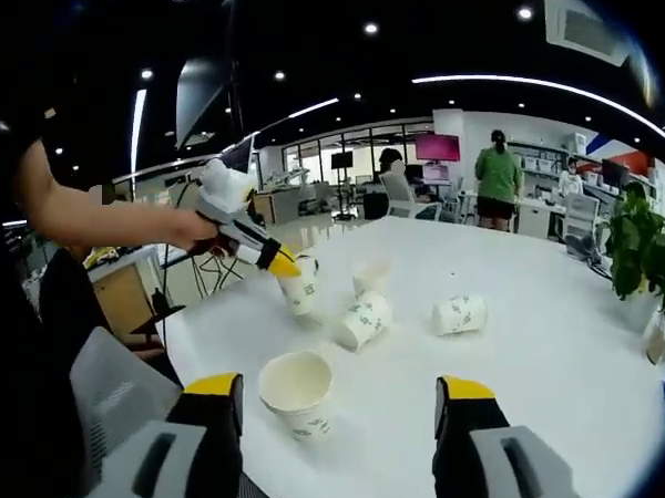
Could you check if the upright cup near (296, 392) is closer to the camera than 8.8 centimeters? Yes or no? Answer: No
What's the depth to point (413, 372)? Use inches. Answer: I'd estimate 11 inches.
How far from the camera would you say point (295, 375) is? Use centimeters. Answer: Somewhere near 21 centimeters.
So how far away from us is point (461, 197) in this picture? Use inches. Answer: Maybe 101 inches.
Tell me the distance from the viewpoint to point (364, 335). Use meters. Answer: I'd say 0.33 meters.
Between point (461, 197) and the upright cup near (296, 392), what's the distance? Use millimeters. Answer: It comes to 2984 millimeters.
